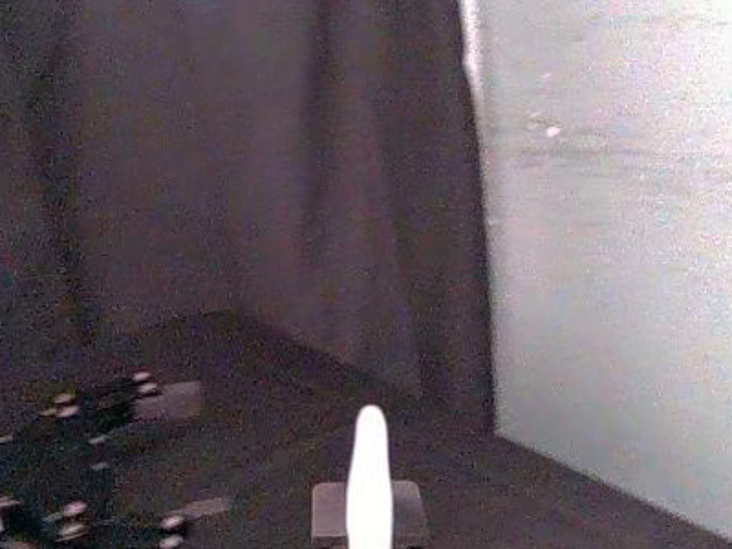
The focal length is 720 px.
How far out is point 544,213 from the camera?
0.846m

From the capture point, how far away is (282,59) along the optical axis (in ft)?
2.611

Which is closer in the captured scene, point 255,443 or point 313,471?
point 313,471

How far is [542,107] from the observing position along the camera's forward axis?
0.805m

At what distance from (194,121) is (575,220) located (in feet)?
1.432

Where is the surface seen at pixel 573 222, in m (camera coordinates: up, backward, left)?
(0.059, -0.818, -0.230)

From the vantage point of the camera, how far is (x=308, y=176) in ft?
2.789

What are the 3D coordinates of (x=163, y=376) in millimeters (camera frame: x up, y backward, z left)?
(-100, -704, 200)

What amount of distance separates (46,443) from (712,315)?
0.625 meters

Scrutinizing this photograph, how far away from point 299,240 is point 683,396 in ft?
1.483

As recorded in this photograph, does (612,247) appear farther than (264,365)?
Yes

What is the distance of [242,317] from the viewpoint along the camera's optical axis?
846 millimetres

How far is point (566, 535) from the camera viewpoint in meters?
0.445

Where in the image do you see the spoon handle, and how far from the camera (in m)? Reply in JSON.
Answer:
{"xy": [368, 513], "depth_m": 0.145}

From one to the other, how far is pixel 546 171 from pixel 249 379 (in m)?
0.407

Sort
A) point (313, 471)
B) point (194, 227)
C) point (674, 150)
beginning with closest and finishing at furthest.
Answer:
point (313, 471), point (674, 150), point (194, 227)

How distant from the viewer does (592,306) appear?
83.0 cm

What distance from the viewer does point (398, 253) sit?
90.7cm
